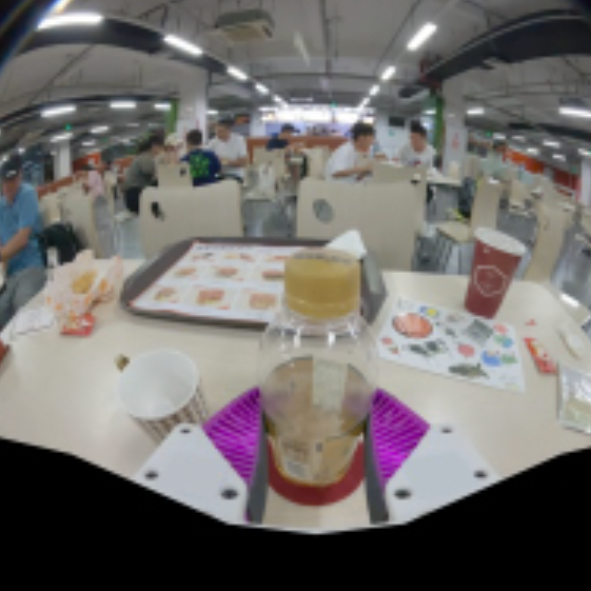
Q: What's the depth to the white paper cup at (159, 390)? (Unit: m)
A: It's roughly 0.238 meters from the lens.
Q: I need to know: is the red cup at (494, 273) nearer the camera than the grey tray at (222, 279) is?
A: Yep
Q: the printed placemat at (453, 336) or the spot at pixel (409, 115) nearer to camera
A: Looks like the printed placemat at (453, 336).
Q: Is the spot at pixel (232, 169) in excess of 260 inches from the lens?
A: Nope
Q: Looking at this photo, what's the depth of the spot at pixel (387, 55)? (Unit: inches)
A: Maybe 143.9 inches.
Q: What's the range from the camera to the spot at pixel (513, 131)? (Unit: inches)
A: It's about 173.8 inches away.
